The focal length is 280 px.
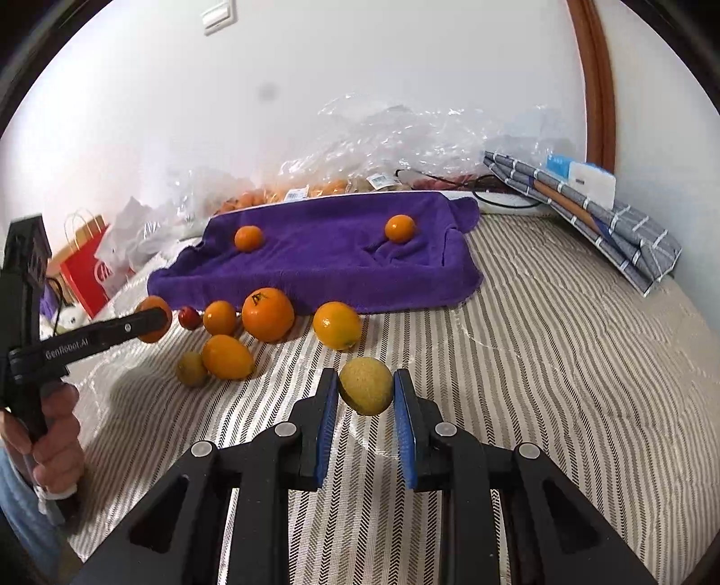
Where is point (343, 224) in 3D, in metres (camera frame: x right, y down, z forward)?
(-0.030, -0.110, 0.365)

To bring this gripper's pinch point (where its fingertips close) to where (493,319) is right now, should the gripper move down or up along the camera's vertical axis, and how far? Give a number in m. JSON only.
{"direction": "up", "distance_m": 0.026}

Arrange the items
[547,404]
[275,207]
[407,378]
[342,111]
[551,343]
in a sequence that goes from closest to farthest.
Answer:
[407,378], [547,404], [551,343], [275,207], [342,111]

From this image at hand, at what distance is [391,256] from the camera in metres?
0.27

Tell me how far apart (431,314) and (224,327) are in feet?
0.56

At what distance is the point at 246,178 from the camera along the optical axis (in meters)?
0.52

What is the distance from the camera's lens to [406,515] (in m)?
0.10

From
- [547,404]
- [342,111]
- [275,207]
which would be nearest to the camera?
[547,404]

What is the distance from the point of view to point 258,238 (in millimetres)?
342

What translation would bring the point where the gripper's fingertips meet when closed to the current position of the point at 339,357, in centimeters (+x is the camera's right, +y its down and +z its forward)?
(-1.9, -0.1, 6.3)

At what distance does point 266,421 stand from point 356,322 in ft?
0.29

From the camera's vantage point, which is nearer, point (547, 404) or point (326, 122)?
point (547, 404)

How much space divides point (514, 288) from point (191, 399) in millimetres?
282

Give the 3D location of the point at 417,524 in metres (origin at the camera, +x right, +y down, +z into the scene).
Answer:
(0.024, 0.101, 0.098)

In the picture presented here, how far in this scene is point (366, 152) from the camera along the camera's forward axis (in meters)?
0.46

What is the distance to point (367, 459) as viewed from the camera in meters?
0.13

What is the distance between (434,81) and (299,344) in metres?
0.53

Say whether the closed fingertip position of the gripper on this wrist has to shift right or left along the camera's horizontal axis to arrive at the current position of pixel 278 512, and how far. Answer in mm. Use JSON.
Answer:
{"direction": "left", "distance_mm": 20}

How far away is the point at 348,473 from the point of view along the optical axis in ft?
0.41

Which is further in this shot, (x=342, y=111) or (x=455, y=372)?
(x=342, y=111)

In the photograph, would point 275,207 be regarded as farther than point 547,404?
Yes

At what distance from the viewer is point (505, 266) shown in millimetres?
253

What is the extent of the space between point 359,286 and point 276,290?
0.07 metres

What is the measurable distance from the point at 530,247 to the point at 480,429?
9.49 inches

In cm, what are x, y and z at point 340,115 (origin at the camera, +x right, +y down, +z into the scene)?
(-4.7, -37.4, 45.0)

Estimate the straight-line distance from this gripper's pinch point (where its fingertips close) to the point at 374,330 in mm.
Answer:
81

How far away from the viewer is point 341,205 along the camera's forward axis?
1.237 feet
